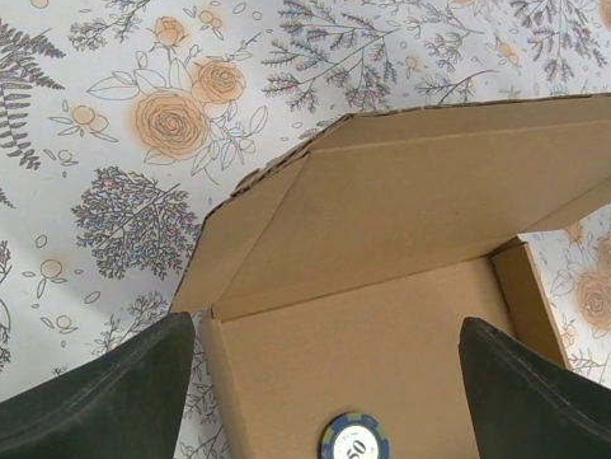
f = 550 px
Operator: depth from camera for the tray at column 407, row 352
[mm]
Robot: 313 mm
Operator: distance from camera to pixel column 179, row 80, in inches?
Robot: 12.4 in
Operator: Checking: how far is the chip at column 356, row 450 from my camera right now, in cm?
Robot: 28.3 cm
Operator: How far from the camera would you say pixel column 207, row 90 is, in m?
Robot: 0.318 m
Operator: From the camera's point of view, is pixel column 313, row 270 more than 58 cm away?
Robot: no
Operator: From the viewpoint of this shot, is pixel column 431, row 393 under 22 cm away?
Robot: no
